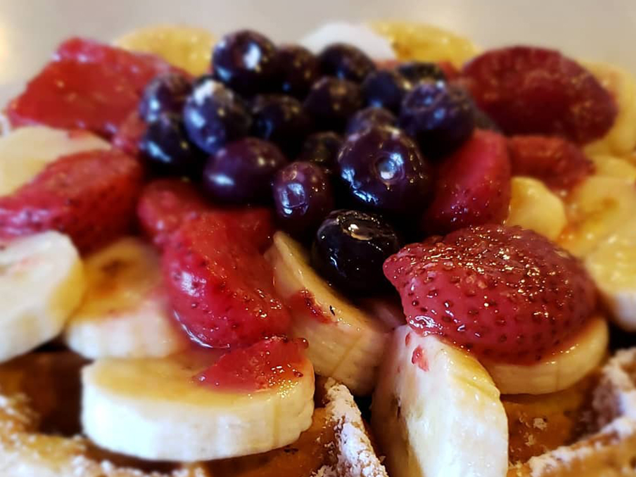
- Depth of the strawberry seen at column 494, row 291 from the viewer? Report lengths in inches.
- Approximately 6.5 inches.
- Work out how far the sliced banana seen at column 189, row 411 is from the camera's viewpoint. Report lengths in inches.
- Approximately 6.2 inches.
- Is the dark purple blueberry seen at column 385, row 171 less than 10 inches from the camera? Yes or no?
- Yes.
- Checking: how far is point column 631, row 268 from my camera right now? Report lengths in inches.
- Approximately 7.5 inches.
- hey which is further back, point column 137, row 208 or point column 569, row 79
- Point column 569, row 79.
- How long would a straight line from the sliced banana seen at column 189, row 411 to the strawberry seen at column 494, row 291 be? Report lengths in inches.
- Approximately 1.8 inches.
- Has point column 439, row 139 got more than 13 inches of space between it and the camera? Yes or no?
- No.
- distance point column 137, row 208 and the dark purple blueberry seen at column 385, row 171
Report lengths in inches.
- Approximately 1.8 inches.
